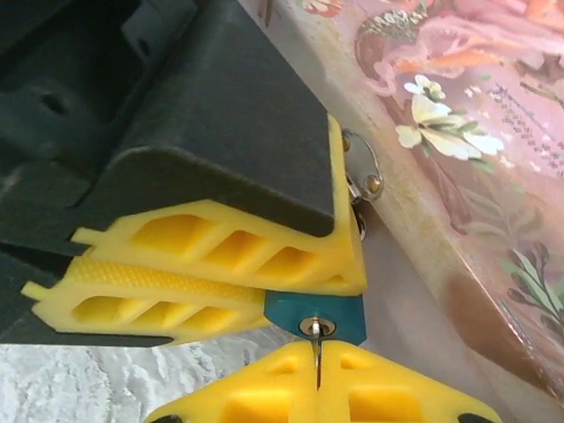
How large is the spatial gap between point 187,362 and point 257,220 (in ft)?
0.44

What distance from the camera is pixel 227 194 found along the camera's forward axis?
0.07m

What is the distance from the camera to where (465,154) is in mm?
138

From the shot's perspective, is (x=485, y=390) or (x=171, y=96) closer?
(x=171, y=96)

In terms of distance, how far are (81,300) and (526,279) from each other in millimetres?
104

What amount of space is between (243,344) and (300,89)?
127 millimetres

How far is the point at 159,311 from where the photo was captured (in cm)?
9.6

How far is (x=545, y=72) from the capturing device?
0.16 metres

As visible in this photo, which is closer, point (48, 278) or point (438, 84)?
point (48, 278)

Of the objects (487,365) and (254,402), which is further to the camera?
(487,365)

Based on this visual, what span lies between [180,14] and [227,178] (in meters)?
0.05

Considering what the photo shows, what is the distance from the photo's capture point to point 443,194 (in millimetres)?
127

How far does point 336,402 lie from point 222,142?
0.04m

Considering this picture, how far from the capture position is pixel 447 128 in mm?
144

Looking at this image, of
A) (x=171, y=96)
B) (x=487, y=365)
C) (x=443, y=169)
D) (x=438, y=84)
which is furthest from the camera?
(x=438, y=84)

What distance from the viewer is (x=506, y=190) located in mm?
130

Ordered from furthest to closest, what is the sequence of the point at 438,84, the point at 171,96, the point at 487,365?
1. the point at 438,84
2. the point at 487,365
3. the point at 171,96

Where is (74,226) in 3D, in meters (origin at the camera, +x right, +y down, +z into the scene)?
(-0.028, 0.002, 0.064)

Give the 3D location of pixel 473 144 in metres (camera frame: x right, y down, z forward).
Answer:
(0.062, -0.022, 0.140)

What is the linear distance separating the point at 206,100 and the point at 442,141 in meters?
0.10

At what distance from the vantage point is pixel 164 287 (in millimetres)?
85

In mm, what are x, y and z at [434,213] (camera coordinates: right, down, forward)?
(43, 0, 123)

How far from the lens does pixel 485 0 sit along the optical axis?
193mm
